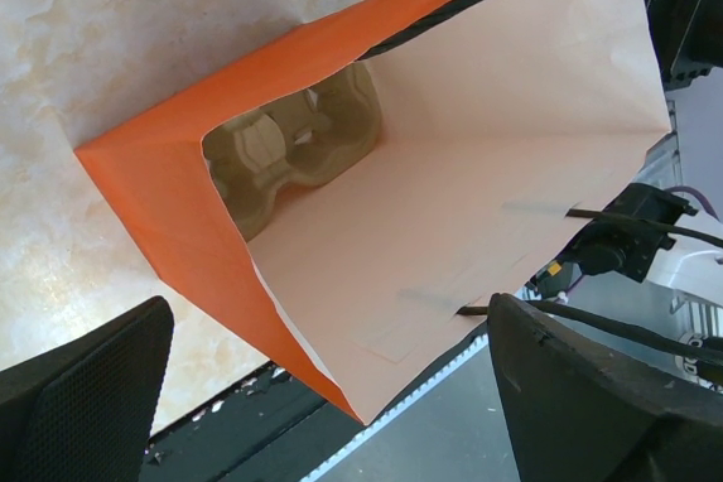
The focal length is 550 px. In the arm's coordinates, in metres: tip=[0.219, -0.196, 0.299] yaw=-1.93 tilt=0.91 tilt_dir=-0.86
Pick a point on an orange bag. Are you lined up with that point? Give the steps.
Orange bag: at (523, 105)
Where the gripper would land if lowered straight down: (224, 269)
Gap right in the picture: about 0.192 m
Gap up in the picture: about 0.080 m
Picture right, in the arm's axes = (cos(yaw), sin(yaw)) = (cos(-1.93), sin(-1.93)) = (-0.352, -0.936)
Picture up, in the arm's axes = (-sin(yaw), cos(yaw)) = (0.936, -0.352)
Move = gap right * picture right + gap up * picture up = 0.192 * (-0.352, -0.936) + 0.080 * (0.936, -0.352) = (0.007, -0.208) m
Target = tip + move = (0.219, -0.196) + (0.007, -0.208) = (0.226, -0.404) m
Length of the move = sqrt(0.007^2 + (-0.208)^2) = 0.208 m
Lined up (within 0.02 m)? 0.208 >= 0.02, so no
